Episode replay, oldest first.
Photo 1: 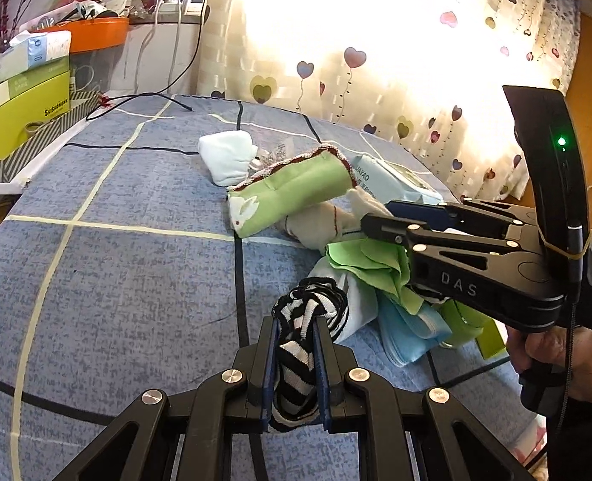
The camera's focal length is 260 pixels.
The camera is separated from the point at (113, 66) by 46 cm.
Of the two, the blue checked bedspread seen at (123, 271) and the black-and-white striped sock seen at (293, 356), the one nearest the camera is the black-and-white striped sock.
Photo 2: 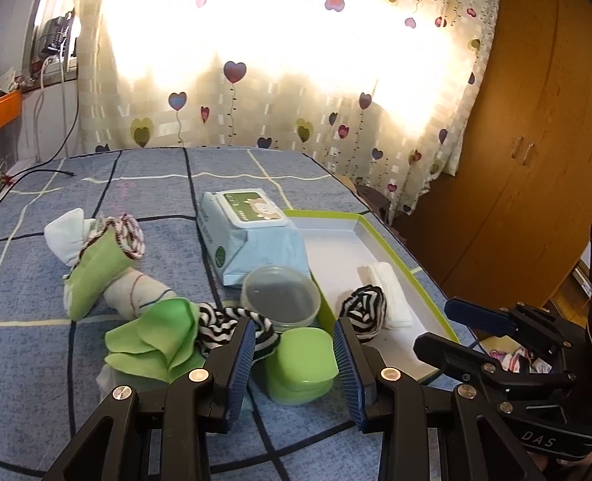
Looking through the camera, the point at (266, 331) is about 18 cm away.
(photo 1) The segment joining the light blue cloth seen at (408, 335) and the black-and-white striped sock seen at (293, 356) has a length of 12 cm.
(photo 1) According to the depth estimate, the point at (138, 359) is 13 cm from the camera.
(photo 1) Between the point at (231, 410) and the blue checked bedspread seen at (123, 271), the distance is 16 cm.
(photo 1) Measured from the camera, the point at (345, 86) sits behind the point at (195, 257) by 46 cm.
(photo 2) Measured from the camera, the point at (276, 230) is 28 cm away.
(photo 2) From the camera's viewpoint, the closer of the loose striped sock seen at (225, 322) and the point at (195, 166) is the loose striped sock seen at (225, 322).
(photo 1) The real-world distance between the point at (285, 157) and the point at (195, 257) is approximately 13 cm.
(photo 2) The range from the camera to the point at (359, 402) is 7 cm.
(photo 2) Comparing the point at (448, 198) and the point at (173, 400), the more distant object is the point at (448, 198).
